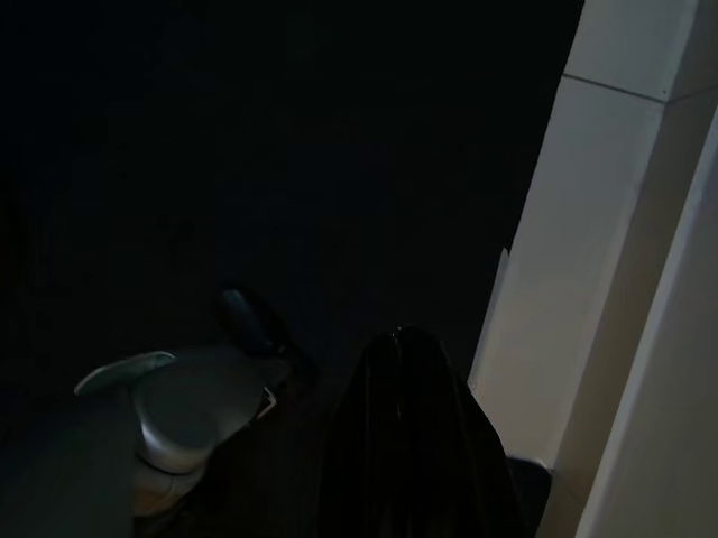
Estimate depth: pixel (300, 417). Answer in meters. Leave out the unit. 0.708
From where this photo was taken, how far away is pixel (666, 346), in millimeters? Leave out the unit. 561
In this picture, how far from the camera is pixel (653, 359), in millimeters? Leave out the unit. 579
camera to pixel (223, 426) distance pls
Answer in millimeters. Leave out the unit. 337
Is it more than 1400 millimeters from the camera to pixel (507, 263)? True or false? False
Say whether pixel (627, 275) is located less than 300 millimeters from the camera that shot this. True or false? False
